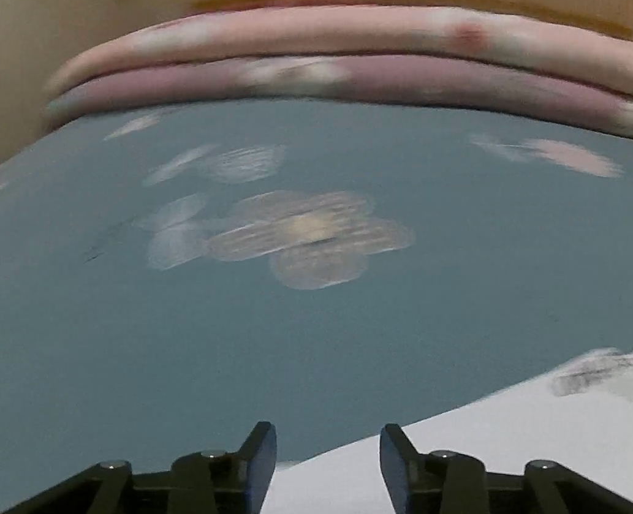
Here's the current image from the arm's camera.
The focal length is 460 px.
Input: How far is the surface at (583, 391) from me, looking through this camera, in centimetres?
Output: Approx. 26.2 centimetres
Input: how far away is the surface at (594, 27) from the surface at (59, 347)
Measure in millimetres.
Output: Approx. 2552 millimetres
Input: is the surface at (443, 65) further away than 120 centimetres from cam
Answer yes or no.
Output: No
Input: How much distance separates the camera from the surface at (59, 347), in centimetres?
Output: Approx. 32.8 centimetres
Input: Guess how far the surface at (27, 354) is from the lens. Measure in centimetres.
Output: Approx. 32.2 centimetres
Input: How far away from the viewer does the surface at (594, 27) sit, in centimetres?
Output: Approx. 182.2 centimetres
